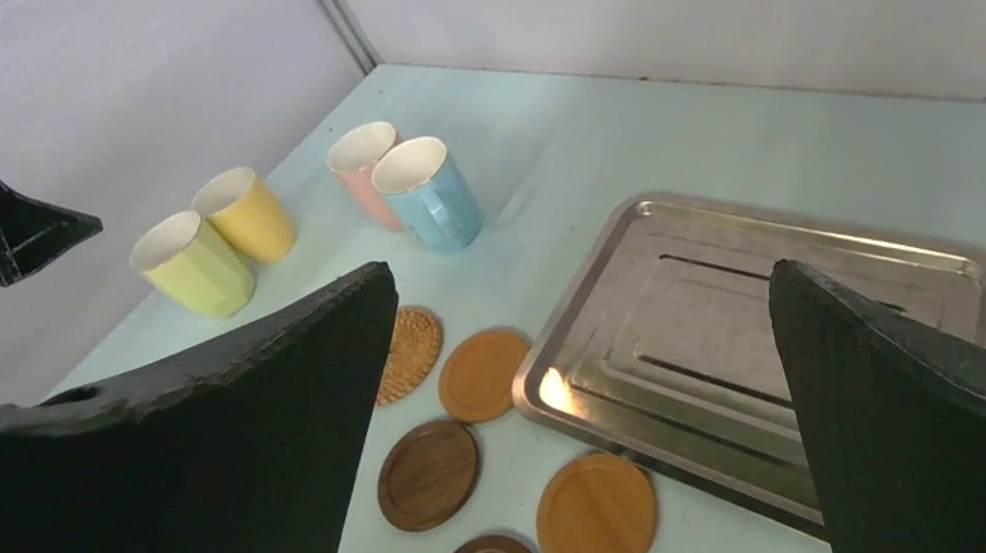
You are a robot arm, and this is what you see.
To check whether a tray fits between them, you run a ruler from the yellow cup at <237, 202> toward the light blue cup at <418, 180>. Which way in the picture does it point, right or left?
right
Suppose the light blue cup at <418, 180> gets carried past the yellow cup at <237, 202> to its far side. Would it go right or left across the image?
left
